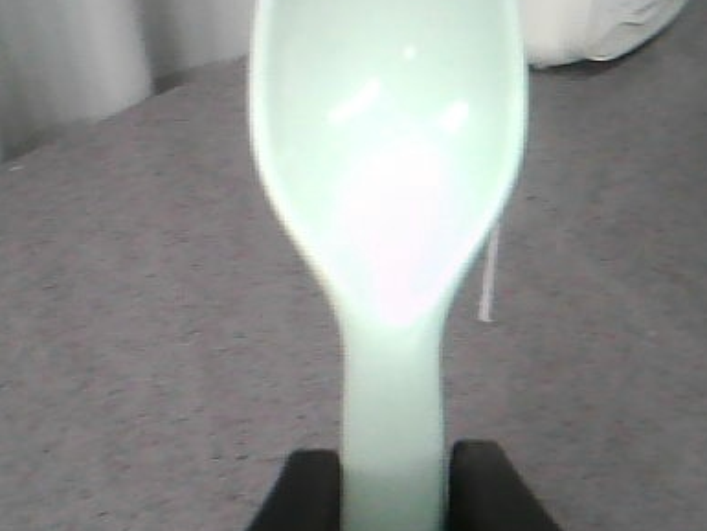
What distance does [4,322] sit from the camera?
21.91 inches

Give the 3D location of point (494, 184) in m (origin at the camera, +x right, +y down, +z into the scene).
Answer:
(0.020, -0.011, 0.128)

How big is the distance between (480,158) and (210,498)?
382 millimetres

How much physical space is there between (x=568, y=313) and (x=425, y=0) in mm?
444

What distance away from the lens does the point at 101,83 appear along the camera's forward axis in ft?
2.300

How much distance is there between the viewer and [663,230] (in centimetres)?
60.3

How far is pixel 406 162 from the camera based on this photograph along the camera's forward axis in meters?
0.135

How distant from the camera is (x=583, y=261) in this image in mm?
585

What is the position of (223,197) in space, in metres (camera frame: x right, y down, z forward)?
(-0.090, -0.047, 0.635)

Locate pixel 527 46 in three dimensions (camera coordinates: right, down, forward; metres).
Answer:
(0.133, -0.166, 0.690)

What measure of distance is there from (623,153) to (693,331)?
0.161 m

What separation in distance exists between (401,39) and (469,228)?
32mm

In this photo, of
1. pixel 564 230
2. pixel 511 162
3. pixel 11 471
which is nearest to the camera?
pixel 511 162

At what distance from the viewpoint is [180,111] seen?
710 millimetres

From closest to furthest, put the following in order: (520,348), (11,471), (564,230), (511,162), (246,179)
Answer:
(511,162), (11,471), (520,348), (564,230), (246,179)

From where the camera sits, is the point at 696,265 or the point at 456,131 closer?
the point at 456,131

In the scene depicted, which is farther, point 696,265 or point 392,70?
point 696,265

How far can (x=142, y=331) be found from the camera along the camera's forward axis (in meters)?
0.551

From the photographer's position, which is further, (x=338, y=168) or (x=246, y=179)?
(x=246, y=179)

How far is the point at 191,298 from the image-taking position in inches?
22.43

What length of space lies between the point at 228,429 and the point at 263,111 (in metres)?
0.394

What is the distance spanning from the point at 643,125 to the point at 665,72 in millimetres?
68

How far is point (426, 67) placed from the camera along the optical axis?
137mm
